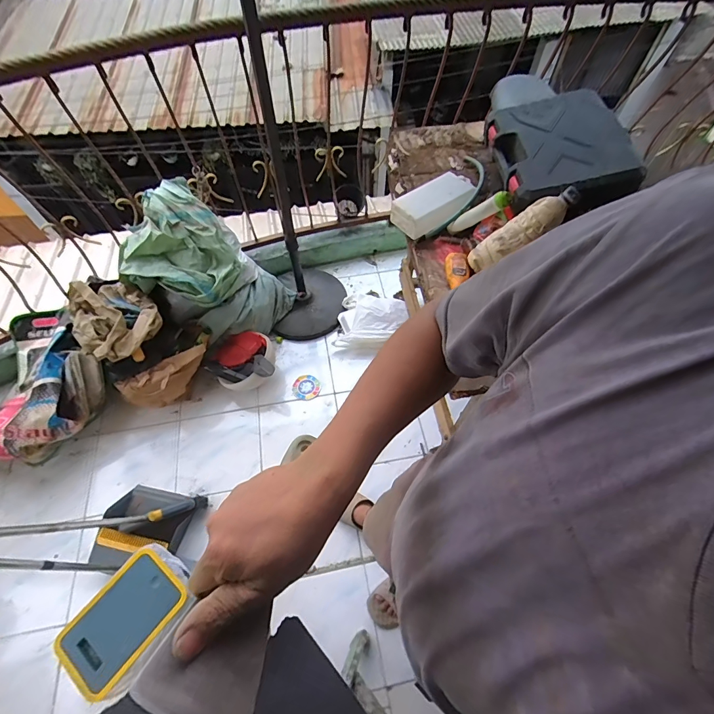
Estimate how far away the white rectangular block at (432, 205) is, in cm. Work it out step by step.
Edges: (394, 225), (472, 184)
True size ≈ 21.6 cm
Size in pixels = √((472 − 394)² + (225 − 184)²) = 88 px
Focal length ≈ 380 px
Depth = focal length × true size / size in pixels = 380 × 21.6 / 88 = 93.3 cm
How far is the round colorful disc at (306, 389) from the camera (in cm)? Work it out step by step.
Edges: (291, 387), (320, 387)
True size ≈ 11.4 cm
Size in pixels = 320 − 291 = 29 px
Depth = focal length × true size / size in pixels = 380 × 11.4 / 29 = 149.4 cm
